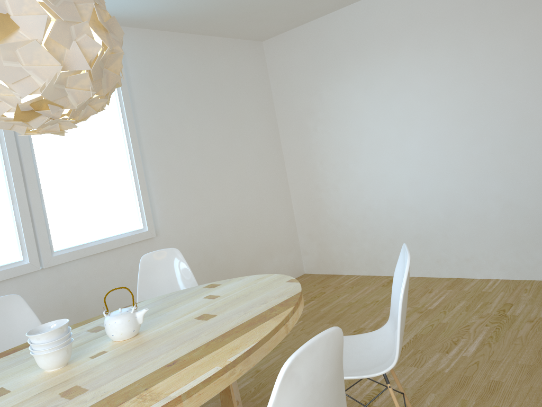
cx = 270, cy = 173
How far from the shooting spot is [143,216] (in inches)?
153

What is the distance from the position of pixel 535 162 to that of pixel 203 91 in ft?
9.77

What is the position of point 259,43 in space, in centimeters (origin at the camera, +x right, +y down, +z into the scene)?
(-13, -147, 529)

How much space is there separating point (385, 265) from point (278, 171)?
5.03 ft

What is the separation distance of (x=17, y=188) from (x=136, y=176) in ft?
3.06

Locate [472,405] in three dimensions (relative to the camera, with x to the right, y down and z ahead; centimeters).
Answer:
(98, 113, 228)

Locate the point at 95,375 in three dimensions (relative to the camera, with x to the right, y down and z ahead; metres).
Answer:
(-0.60, 0.70, 1.61)

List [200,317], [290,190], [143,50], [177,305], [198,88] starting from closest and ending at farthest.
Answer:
1. [200,317]
2. [177,305]
3. [143,50]
4. [198,88]
5. [290,190]

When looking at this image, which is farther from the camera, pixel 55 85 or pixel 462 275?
pixel 462 275

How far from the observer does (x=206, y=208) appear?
4438 mm

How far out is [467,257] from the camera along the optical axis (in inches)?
164

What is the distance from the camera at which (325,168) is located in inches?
198

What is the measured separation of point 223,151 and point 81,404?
3.41 meters

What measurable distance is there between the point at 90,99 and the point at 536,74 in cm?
337

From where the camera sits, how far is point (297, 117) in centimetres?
517

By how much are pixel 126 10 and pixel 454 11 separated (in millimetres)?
2691

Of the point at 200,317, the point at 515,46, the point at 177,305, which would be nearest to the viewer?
the point at 200,317

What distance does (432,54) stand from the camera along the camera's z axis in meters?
4.12

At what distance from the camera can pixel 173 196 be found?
417 cm

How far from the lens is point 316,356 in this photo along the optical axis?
1.14 meters

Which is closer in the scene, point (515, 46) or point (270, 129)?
point (515, 46)

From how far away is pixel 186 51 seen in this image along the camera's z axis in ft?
14.7

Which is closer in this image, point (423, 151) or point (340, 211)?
point (423, 151)
